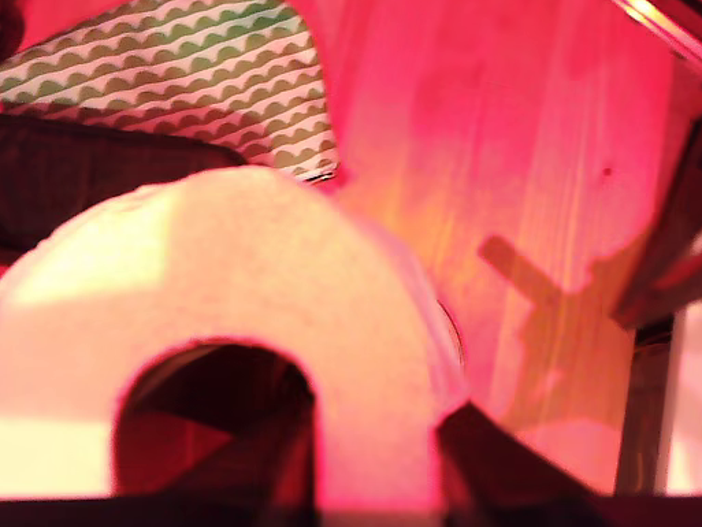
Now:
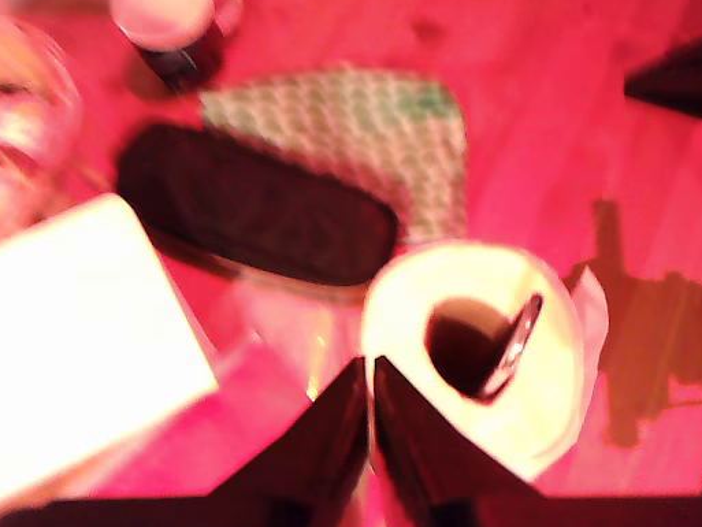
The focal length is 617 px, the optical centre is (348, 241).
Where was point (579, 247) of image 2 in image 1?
[464, 146]
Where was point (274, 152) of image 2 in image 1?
[96, 119]
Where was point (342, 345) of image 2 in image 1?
hidden
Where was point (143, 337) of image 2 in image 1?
out of view
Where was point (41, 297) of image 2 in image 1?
out of view
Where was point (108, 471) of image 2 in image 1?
hidden
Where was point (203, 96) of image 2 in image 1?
out of view
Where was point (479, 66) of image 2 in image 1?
out of view
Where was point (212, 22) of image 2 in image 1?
out of view
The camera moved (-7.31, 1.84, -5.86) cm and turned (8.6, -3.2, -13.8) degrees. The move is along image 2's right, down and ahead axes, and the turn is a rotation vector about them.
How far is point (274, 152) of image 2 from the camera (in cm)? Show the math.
Same point in image 1: (96, 119)
Lens distortion: small
With the camera's turn undone = (96, 119) rotated by (-8.6, 3.2, 13.8) degrees = (164, 164)
Disparity in x = 164 − 274 = -110 px
Pixels from centre = 164 − 348 = -184 px
Depth = (focal length × move right − pixels from centre × move ahead) ÷ disparity = (617 × (-7.31) − (-184) × (-5.86)) ÷ (-110) = (-4510.27 − 1078.24) ÷ (-110) = -5588.51 ÷ (-110) = 50.8 cm
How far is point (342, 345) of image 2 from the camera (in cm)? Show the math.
Same point in image 1: hidden, so can't triangulate
Depth by eye ≈ 48.6 cm
